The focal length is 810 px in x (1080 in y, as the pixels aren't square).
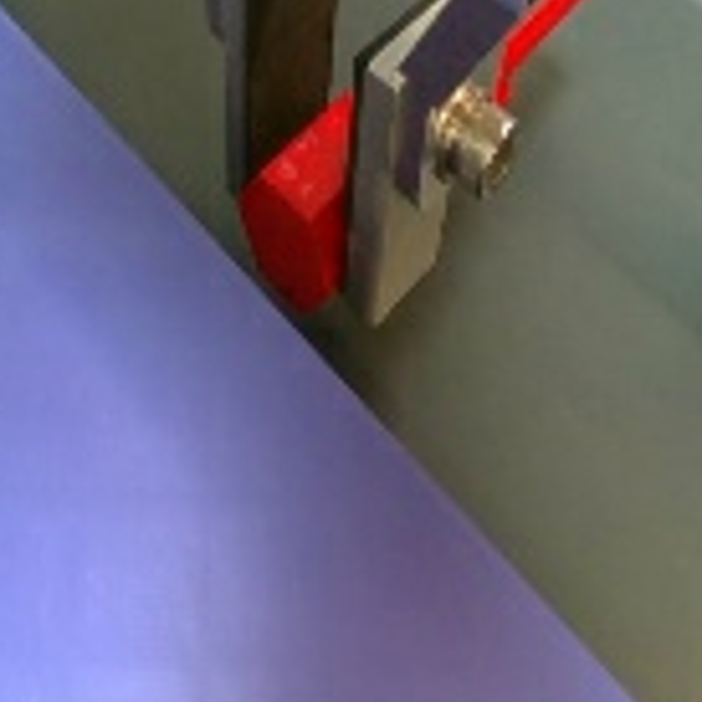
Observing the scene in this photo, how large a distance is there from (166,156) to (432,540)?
0.389 feet

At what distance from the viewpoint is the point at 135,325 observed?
95 millimetres

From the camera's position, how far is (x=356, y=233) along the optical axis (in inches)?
5.27

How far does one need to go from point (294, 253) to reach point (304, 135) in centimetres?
1.6

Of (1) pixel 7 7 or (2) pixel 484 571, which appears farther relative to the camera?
(1) pixel 7 7

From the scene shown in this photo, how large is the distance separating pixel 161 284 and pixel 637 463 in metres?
0.101

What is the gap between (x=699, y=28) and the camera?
0.721 feet

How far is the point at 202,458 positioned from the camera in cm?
8.8

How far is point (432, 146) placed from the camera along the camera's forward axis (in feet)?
0.394

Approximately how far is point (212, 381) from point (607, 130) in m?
0.138

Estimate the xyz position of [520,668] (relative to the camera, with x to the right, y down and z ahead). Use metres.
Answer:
(0.017, 0.024, 0.081)

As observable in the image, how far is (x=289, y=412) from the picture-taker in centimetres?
9.1

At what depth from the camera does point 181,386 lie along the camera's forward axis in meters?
0.091

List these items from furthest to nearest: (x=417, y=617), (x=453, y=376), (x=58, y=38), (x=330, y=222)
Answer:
(x=58, y=38) > (x=453, y=376) > (x=330, y=222) > (x=417, y=617)

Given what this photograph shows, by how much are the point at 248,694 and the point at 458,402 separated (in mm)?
90

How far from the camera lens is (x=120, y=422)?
0.089 metres

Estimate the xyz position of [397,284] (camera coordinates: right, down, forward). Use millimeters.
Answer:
(8, -9, 141)

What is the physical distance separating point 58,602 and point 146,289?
31 millimetres

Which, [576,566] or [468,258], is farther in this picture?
[468,258]

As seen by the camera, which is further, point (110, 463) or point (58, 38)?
point (58, 38)

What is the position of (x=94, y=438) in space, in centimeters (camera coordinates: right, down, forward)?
(-2.9, 0.7, 8.7)

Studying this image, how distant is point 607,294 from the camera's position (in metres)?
0.176

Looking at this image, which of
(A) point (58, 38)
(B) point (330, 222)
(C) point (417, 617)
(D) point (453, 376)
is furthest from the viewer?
(A) point (58, 38)
